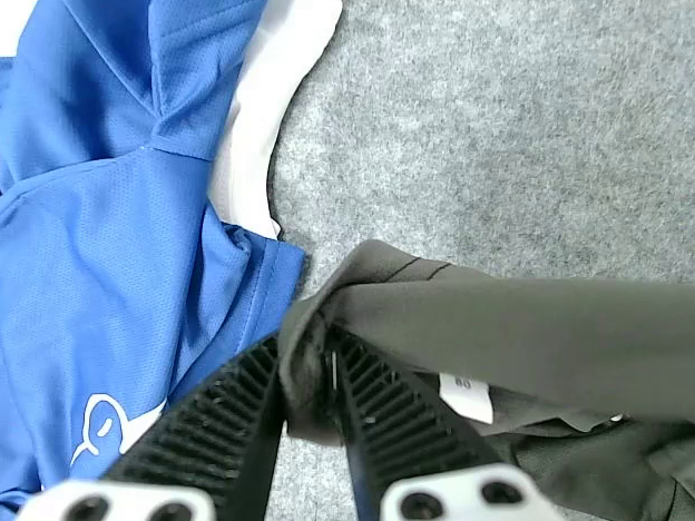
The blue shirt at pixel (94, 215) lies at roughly 0.195 m from the camera.
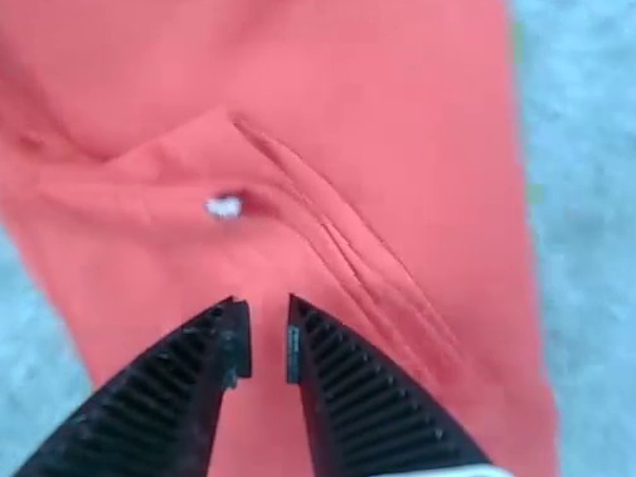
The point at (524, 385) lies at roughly 0.179 m from the camera.
